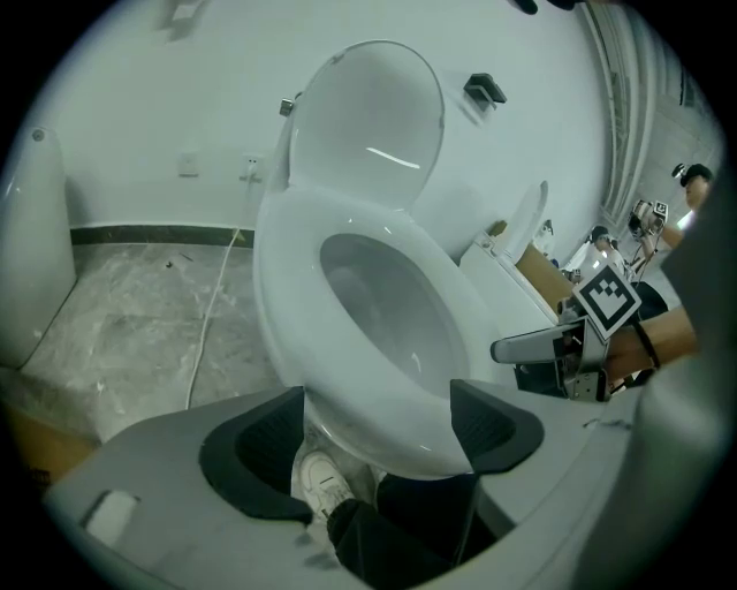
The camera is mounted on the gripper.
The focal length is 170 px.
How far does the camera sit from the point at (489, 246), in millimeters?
approximately 789 mm
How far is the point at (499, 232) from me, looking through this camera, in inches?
approximately 41.9 in
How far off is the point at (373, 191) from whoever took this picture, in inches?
approximately 14.7 in
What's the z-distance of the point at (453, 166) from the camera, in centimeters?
approximately 68.8 cm
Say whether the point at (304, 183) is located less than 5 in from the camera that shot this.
no
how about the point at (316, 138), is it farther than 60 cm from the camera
no
